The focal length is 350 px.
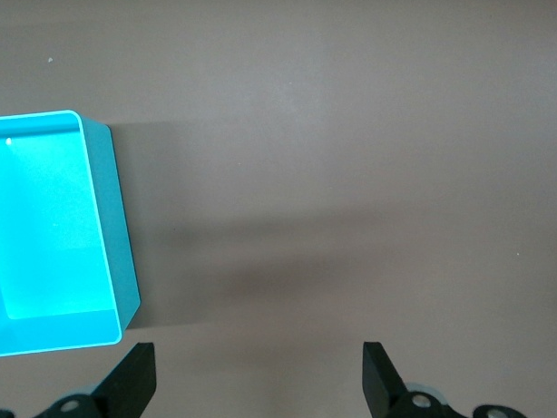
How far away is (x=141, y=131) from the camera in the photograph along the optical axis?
0.54 metres

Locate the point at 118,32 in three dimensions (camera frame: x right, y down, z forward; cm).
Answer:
(-23.3, -25.7, 51.4)

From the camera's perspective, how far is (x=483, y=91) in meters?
0.54

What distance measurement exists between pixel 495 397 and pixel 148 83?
2.666ft

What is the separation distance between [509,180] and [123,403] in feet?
2.06

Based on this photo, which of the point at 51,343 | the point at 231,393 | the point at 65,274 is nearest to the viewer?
the point at 51,343

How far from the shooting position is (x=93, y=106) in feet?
1.75

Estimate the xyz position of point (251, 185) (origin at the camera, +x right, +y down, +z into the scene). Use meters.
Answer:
(-0.042, -0.037, 0.558)

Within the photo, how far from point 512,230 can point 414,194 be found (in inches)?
7.21

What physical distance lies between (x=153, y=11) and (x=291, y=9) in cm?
19.9

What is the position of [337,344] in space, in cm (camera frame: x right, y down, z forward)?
(10.3, 23.8, 61.1)

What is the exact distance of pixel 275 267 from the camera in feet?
1.91

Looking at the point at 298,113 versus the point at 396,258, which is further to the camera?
the point at 396,258

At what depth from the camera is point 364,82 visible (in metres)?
0.53

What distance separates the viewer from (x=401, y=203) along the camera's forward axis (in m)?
0.57

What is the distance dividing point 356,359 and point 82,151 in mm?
572

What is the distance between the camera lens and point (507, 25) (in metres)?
0.52

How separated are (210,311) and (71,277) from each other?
0.23 metres

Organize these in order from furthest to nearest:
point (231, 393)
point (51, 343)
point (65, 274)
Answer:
point (231, 393)
point (65, 274)
point (51, 343)

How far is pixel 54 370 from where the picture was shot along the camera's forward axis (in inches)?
23.91

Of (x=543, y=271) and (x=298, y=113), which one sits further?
(x=543, y=271)

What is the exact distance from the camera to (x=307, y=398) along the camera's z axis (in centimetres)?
62.9
